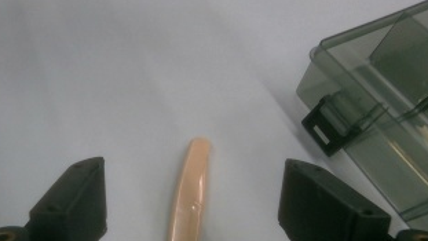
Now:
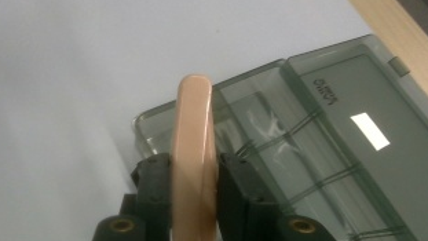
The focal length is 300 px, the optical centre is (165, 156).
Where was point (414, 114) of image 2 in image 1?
out of view
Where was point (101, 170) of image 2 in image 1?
[261, 120]
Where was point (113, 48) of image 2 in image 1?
[250, 7]
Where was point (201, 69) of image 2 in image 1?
[352, 21]
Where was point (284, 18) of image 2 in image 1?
out of view
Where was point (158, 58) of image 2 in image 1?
[301, 13]
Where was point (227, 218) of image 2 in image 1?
on the gripper
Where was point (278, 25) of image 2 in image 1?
out of view
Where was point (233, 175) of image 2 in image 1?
on the gripper
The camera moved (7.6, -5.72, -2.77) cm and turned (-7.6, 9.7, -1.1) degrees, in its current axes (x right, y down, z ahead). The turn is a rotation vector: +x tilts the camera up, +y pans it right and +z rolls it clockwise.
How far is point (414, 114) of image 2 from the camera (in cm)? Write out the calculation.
Same point in image 1: out of view, so can't triangulate
Depth by eye ≈ 27.5 cm
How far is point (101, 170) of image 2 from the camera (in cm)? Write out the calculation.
Same point in image 1: (261, 120)
Lens distortion: small
Without the rotation = (261, 120) rotated by (7.6, -9.7, 1.1) degrees = (210, 82)
Shift in x = 210 − 101 = 109 px
Pixels from centre = 210 − 165 = 45 px
Depth = (focal length × move right − pixels from centre × move ahead) / shift = (300 × 7.6 − 45 × (-2.77)) / 109 = (2280 − (-124.65)) / 109 = 2404.65 / 109 = 22.1 cm
